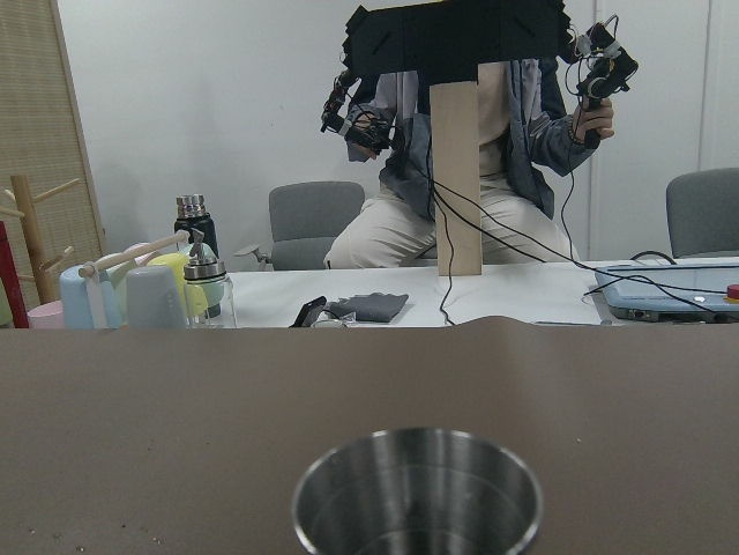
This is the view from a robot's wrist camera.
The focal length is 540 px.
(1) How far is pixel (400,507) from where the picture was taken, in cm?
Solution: 30 centimeters.
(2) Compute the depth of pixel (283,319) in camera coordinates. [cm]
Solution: 96 centimeters.
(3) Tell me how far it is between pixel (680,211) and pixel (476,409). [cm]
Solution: 153 centimeters.
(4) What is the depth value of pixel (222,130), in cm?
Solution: 250 centimeters.
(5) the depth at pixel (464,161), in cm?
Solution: 110 centimeters.
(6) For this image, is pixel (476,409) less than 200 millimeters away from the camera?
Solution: No.
